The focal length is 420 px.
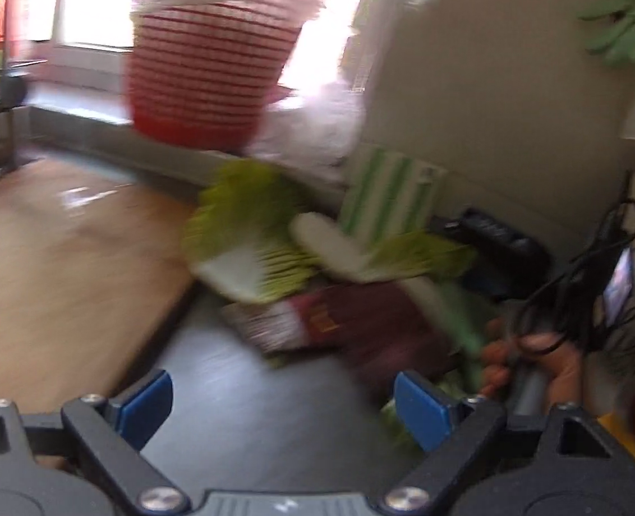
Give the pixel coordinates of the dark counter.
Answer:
(267, 418)

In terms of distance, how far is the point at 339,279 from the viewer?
385mm

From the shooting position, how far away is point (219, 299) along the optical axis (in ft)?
1.058

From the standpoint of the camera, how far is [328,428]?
0.837 feet

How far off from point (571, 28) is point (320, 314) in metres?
0.391

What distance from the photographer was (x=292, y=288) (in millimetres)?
337

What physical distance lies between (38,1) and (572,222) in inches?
33.09

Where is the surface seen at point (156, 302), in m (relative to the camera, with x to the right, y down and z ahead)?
(-0.112, 0.031, 0.279)

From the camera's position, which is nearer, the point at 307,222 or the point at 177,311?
the point at 177,311

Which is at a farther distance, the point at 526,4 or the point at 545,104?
the point at 545,104

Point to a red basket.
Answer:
[215, 54]

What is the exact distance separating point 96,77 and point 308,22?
1.271 feet

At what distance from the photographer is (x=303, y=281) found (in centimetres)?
35.2

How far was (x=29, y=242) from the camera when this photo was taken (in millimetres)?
285

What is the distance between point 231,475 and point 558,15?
497 millimetres

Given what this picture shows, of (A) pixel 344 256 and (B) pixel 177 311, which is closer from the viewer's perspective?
(B) pixel 177 311

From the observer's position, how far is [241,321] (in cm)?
29.8

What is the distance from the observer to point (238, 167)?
1.253ft

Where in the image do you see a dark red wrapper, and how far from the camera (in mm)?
(345, 323), 321 mm

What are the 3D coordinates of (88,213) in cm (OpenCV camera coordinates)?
(-20.8, -4.3, 34.4)
